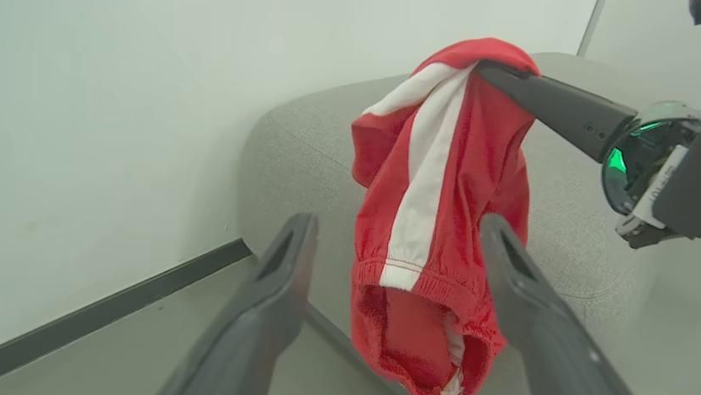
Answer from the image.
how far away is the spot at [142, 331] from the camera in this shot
About 66.0 centimeters from the camera.
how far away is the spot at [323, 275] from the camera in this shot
About 54.5 centimeters from the camera.
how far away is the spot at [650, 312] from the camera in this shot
About 78.4 centimeters from the camera.
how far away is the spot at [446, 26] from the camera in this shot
About 91.0 centimeters from the camera.
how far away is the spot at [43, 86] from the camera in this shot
About 47.0 centimeters from the camera.
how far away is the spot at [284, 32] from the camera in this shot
About 64.4 centimeters from the camera.
